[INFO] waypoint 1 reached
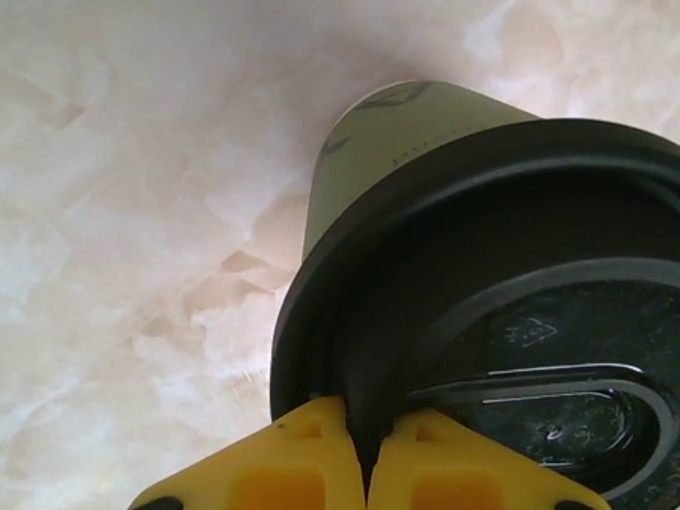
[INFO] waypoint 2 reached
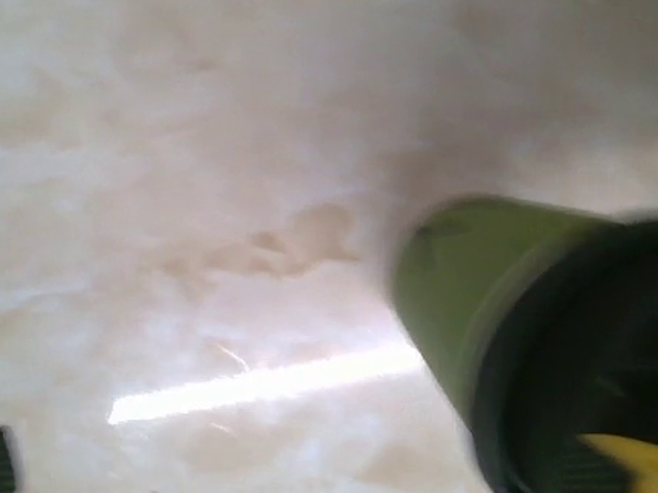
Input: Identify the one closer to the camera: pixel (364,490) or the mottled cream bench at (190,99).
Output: The mottled cream bench at (190,99)
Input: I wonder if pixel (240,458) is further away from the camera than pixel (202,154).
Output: Yes
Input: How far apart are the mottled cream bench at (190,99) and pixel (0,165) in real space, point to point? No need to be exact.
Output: Around 7 cm
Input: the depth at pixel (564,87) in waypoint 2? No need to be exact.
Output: Around 25 cm
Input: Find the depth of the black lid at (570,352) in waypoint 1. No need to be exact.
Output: Around 8 cm
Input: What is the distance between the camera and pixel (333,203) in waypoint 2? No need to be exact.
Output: Around 24 cm
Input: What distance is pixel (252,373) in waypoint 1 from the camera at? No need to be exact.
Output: Around 22 cm
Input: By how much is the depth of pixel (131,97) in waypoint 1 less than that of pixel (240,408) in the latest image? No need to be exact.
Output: 7 cm
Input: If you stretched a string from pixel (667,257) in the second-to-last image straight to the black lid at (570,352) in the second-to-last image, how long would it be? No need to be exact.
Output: Around 2 cm
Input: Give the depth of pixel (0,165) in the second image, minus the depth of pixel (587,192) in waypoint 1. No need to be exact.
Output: 12 cm
